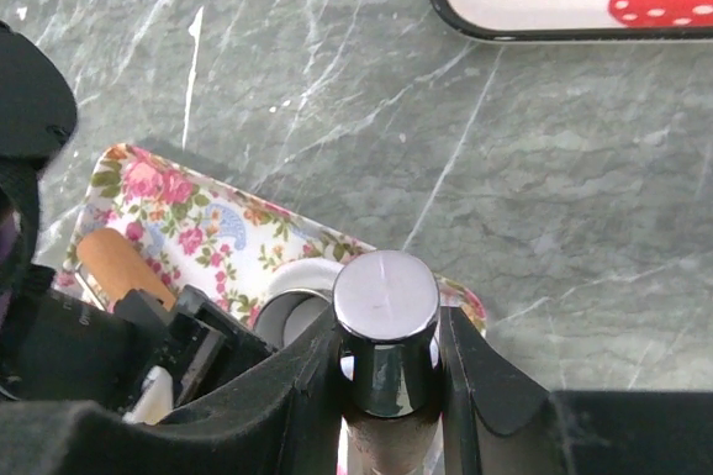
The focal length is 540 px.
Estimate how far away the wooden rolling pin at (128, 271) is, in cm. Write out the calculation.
Physical size: about 3.1 cm
Edges: (105, 292), (143, 259)
Apparent size = sqrt((143 - 105)^2 + (292 - 259)^2) = 50 px
Depth = focal length * physical size / apparent size = 540 * 3.1 / 50 = 33.5 cm
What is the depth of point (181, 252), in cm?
35.9
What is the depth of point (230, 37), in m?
0.360
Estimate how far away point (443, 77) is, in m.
0.311
